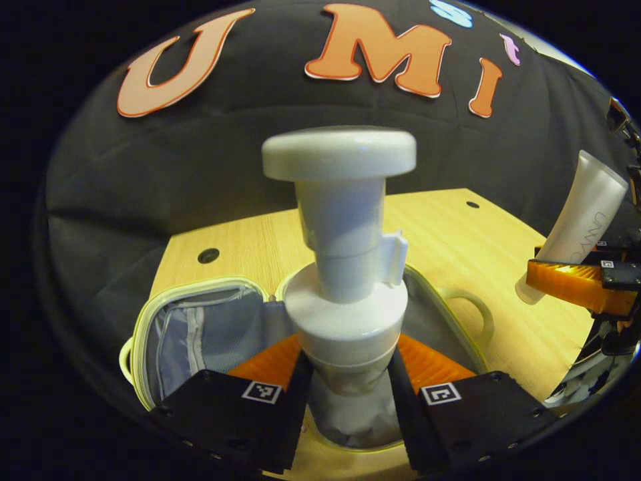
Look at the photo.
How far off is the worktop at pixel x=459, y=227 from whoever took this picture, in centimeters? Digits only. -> 48.4
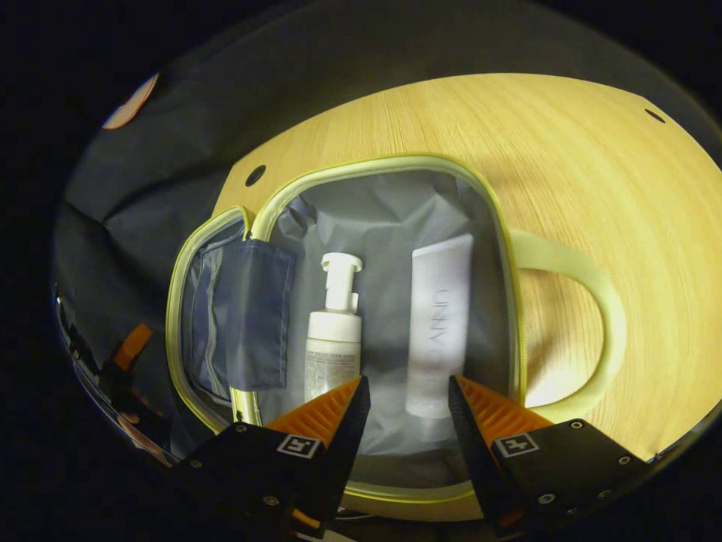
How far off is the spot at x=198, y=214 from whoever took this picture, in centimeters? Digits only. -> 51.6
